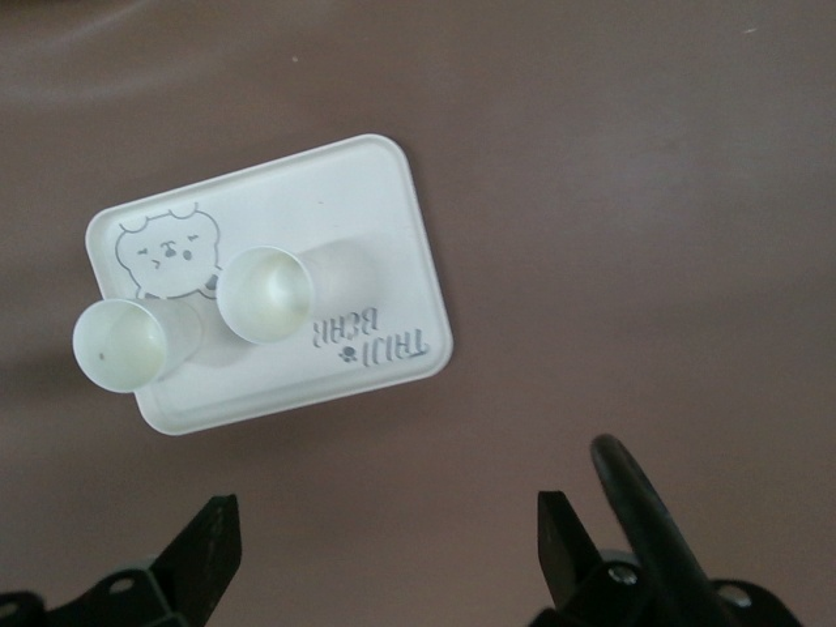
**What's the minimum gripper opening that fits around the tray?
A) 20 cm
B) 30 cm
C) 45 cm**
B

